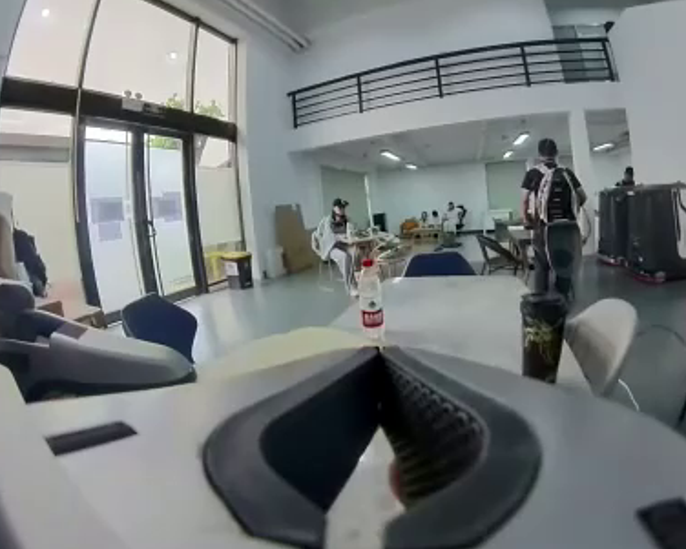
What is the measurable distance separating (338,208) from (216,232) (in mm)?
2009

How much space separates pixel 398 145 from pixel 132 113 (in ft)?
13.904

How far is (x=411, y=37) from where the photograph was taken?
11.049ft

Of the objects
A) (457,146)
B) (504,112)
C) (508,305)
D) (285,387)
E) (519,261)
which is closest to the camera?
(285,387)

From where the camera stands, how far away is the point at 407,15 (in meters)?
3.248

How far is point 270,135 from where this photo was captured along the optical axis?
14.279 feet

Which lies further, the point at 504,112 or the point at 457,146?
the point at 457,146

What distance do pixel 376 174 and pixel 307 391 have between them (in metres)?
6.622

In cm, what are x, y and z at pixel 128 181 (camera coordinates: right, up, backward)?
(-273.9, 103.4, -293.2)

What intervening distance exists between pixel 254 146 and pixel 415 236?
148.30 inches

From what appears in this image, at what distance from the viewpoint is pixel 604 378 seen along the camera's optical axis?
0.490m

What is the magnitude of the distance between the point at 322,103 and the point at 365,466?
5.276 metres

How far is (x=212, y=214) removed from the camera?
3.994m

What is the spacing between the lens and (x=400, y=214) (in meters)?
6.205

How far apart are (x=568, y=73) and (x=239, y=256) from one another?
5.693 m

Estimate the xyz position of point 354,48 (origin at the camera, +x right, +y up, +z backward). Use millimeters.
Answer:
(118, 3941, -3829)

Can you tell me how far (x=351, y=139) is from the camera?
4.371m

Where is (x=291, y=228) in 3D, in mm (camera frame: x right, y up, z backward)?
(-931, 791, -4843)

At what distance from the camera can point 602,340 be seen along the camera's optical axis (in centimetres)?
55.0

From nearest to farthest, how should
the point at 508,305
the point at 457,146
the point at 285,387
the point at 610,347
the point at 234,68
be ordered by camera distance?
the point at 285,387 < the point at 610,347 < the point at 508,305 < the point at 234,68 < the point at 457,146

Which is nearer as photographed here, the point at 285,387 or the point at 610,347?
the point at 285,387

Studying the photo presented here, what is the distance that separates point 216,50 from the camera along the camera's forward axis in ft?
11.306

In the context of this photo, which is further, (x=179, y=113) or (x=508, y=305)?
(x=179, y=113)
